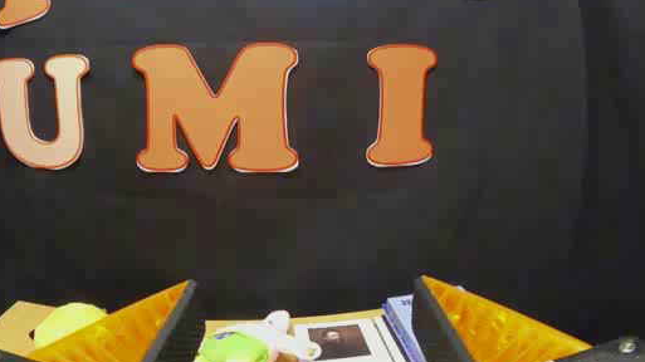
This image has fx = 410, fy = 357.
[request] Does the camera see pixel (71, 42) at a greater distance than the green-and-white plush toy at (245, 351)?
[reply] yes
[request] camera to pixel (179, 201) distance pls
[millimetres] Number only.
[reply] 880
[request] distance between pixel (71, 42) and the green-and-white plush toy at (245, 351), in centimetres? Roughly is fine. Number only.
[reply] 82
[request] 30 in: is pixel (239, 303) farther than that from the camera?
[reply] yes
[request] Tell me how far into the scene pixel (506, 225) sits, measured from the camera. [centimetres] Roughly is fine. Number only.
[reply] 100
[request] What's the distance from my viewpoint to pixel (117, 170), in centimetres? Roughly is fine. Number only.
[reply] 85
